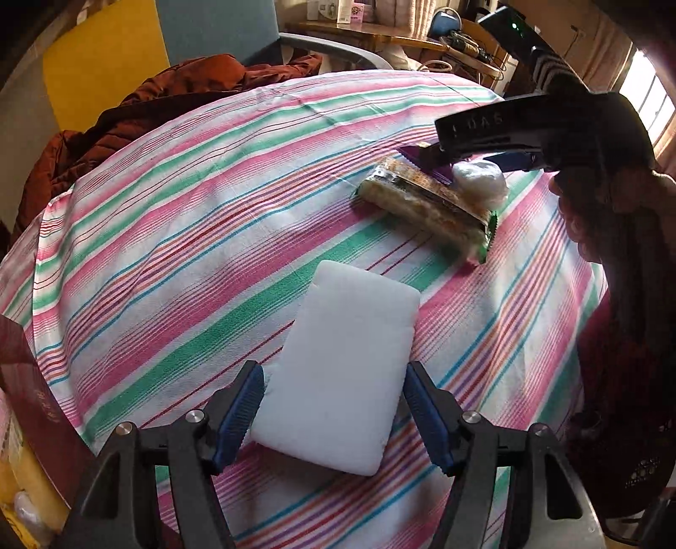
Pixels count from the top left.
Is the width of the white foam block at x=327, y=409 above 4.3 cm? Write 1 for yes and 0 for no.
1
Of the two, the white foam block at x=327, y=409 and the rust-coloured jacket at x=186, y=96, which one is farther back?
In terms of distance to the camera, between the white foam block at x=327, y=409 and the rust-coloured jacket at x=186, y=96 the larger belongs to the rust-coloured jacket.
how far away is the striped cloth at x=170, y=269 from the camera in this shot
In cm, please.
The striped cloth at x=170, y=269 is at a depth of 14.3 cm.
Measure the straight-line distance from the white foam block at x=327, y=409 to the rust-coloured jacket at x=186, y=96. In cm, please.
The vector from the white foam block at x=327, y=409 to the rust-coloured jacket at x=186, y=96 has a length of 44.0 cm.
